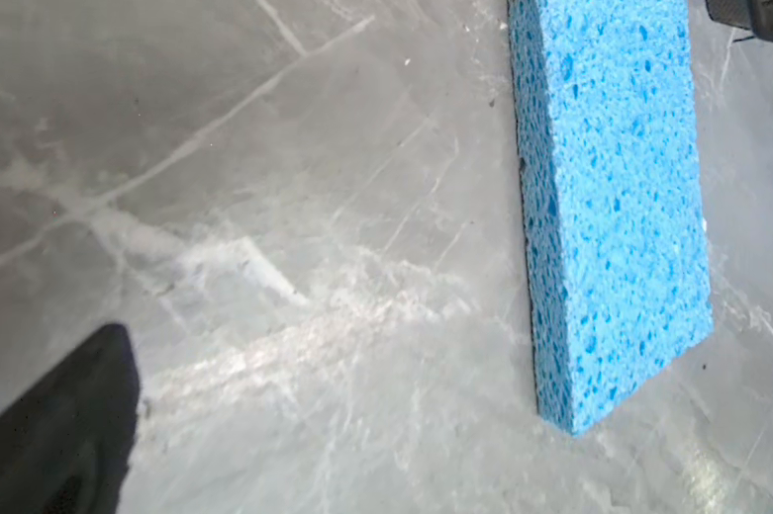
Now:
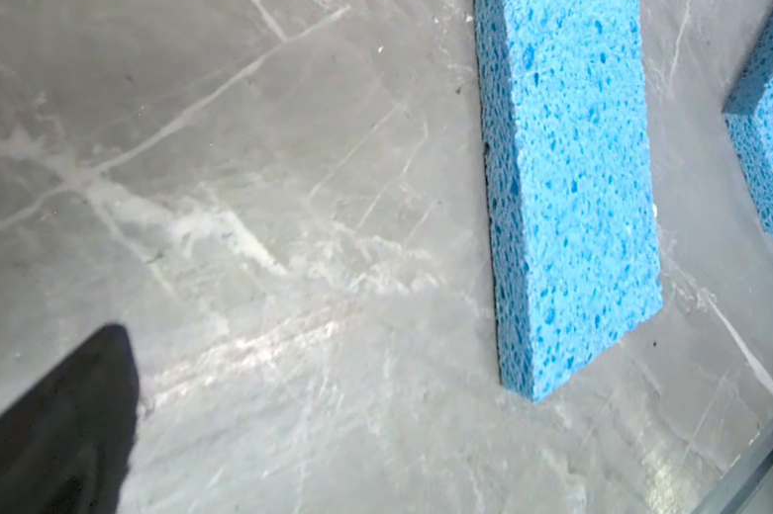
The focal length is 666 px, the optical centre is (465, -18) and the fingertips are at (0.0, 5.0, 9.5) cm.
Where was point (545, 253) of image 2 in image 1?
[586, 277]
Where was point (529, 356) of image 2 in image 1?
[568, 387]
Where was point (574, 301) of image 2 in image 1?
[617, 328]
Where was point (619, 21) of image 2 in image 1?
[665, 25]
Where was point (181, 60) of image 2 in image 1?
[192, 80]
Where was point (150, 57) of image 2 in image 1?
[159, 78]
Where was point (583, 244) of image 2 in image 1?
[627, 266]
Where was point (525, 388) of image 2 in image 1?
[564, 421]
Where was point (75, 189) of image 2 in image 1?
[79, 219]
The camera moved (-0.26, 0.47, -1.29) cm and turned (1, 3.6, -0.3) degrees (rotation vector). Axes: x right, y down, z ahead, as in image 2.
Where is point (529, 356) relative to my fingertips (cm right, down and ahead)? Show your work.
Match in image 1: (568, 387)
Lens distortion: small
With the camera's turn undone = (568, 387) rotated by (-1, -3.6, 0.3) degrees = (524, 400)
Shift in y = 400 − 356 = 44 px
Pixels from centre = 400 − (-18) = 418 px
Depth = (focal length × move down − pixels from centre × move ahead) / shift = (666 × 0.47 − 418 × (-1.29)) / 44 = (313.02 − (-539.22)) / 44 = 852.24 / 44 = 19.4 cm
Right of the camera ≈ 1.9 cm
Down from the camera ≈ 10.2 cm
From the fingertips = (right, down, depth) − fingertips = (1.9, 10.2, 19.4) − (0.0, 5.0, 9.5) = (1.9, 5.2, 9.9) cm
Between the fingers? no
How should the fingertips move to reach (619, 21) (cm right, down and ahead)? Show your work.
Match in image 1: (665, 25)
Lens distortion: small
With the camera's turn undone = (665, 25) rotated by (-1, -3.6, 0.3) degrees = (620, 37)
Shift in y = 37 − 21 = 16 px
Pixels from centre = 37 − (-18) = 55 px
Depth = (focal length × move down − pixels from centre × move ahead) / shift = (666 × 0.47 − 55 × (-1.29)) / 16 = (313.02 − (-70.95)) / 16 = 383.97 / 16 = 24.0 cm
Right of the camera = (x − centre x) × depth / focal length = (619 − 465) × 24.0 / 666 = 5.5 cm
Down from the camera = (y − centre y) × depth / focal length = (21 − (-18)) × 24.0 / 666 = 1.4 cm
From the fingertips = (right, down, depth) − fingertips = (5.5, 1.4, 24.0) − (0.0, 5.0, 9.5) = (5.5, -3.6, 14.5) cm
Between the fingers? no
